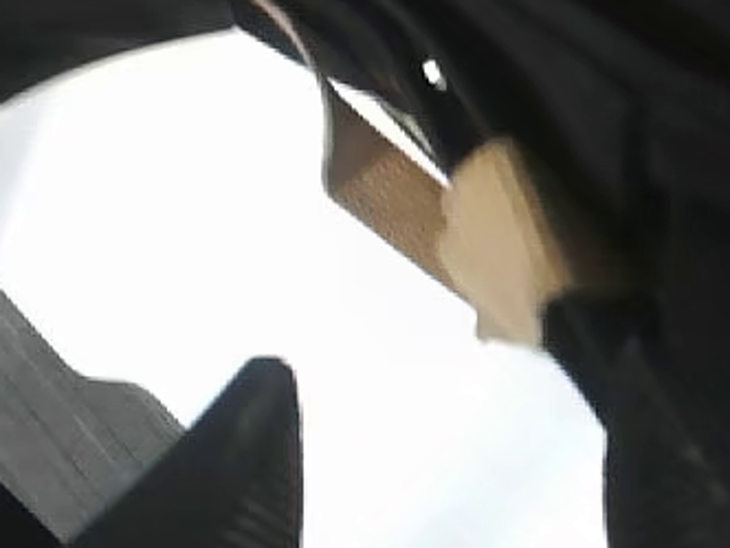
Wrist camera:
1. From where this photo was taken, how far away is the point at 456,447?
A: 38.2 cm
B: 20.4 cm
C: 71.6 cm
A
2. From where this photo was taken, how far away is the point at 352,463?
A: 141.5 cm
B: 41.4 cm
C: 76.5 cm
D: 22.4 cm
B
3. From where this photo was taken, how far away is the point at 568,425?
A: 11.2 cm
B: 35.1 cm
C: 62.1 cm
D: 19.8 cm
B
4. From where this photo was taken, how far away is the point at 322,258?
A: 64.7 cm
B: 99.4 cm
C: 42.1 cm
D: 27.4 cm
C
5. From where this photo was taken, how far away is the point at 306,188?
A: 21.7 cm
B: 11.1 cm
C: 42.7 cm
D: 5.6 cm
C
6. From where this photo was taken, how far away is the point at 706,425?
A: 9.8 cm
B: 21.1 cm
A
